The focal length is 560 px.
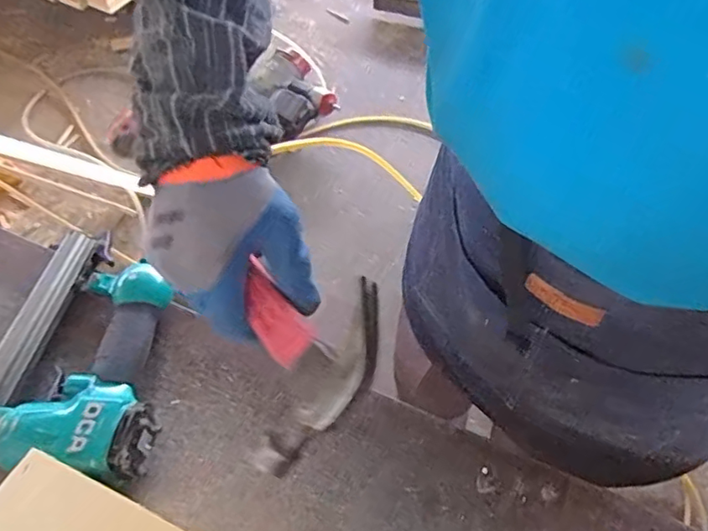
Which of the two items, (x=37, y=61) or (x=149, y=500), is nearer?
(x=149, y=500)

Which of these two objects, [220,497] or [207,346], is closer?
[220,497]

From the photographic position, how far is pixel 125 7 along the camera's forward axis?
187.0cm

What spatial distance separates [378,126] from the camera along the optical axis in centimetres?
170.3

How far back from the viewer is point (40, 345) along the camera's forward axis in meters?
0.532

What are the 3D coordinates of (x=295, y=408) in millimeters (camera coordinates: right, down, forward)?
(-34, 88, 352)

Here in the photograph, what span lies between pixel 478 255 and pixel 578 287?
0.348 ft

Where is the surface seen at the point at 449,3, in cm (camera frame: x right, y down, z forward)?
(5.5, -14.8, 31.2)

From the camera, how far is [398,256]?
4.902ft

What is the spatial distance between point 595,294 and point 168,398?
0.374 meters

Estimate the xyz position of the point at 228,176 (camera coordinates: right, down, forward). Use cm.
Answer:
(-7.9, -5.8, 37.7)

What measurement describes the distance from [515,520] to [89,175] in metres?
1.425

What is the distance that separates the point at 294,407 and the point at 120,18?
1959 millimetres

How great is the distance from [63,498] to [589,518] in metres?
0.389

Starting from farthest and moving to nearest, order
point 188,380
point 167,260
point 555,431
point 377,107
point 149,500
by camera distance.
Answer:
point 377,107
point 555,431
point 188,380
point 149,500
point 167,260

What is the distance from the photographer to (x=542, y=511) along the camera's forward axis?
45.5 centimetres

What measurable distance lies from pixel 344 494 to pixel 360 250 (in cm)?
109.4

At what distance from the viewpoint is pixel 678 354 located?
0.372 meters

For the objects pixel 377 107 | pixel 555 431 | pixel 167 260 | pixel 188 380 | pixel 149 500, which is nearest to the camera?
pixel 167 260

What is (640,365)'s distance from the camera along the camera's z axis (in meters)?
0.405

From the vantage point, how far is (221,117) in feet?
1.217

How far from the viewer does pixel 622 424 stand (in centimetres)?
50.7

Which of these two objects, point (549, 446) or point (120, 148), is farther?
point (549, 446)
